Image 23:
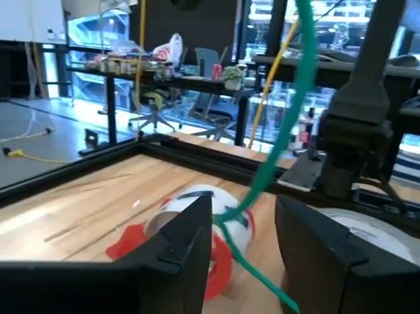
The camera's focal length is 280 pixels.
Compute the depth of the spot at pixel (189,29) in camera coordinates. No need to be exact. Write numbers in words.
Three hundred thirty-four centimetres.
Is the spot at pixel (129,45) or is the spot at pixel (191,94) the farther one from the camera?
The spot at pixel (191,94).
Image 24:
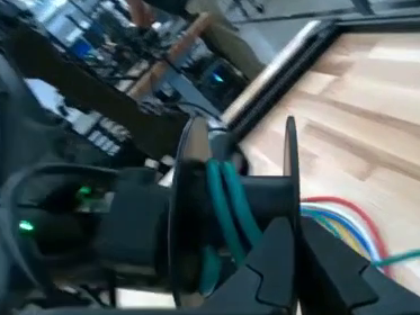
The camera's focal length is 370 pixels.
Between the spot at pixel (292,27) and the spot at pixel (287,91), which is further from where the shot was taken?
The spot at pixel (292,27).
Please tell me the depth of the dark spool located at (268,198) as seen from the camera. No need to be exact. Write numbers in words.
Twelve centimetres.
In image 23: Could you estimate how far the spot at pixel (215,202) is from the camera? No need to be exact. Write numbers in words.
Twenty-three centimetres.
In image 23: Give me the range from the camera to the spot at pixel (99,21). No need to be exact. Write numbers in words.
Three hundred ninety-two centimetres.
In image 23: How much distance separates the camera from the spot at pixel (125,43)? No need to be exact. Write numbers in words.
Two hundred fifty-five centimetres.
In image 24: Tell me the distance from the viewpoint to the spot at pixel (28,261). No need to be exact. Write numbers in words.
Twenty-one centimetres.
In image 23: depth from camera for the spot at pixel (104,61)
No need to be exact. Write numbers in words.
Two hundred twenty-one centimetres.
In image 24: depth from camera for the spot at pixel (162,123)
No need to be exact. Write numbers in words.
Seventy centimetres.
